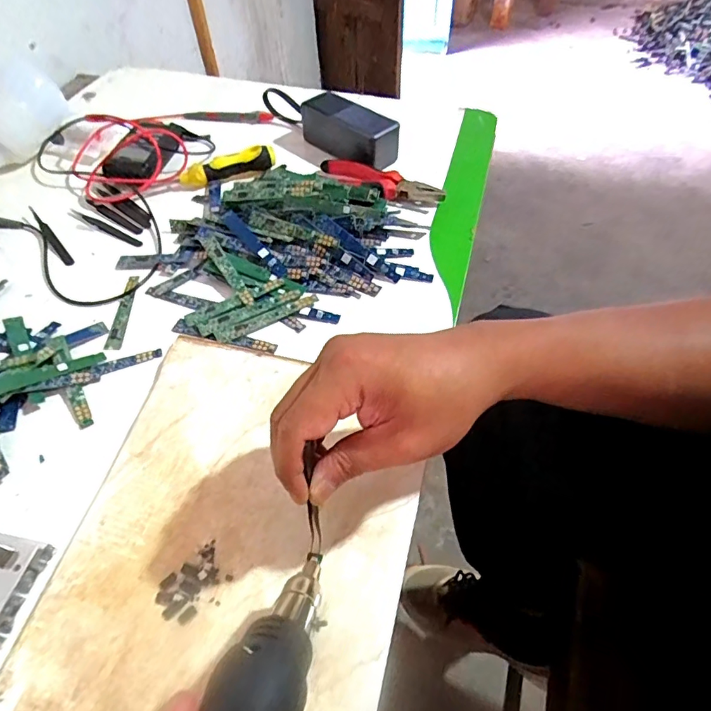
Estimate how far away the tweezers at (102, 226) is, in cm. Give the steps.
Edges: (71, 211), (141, 245)
True size across the view ≈ 8.8 cm
Size in the image = √((141 - 71)² + (245 - 211)²) = 78 px
Focal length ≈ 480 px
Distance = focal length · true size / size in the image = 480 · 8.8 / 78 = 54.2 cm
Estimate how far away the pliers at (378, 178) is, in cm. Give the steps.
Edges: (326, 159), (438, 204)
True size across the view ≈ 14.2 cm
Size in the image = √((438 - 326)² + (204 - 159)²) = 121 px
Distance = focal length · true size / size in the image = 480 · 14.2 / 121 = 56.3 cm
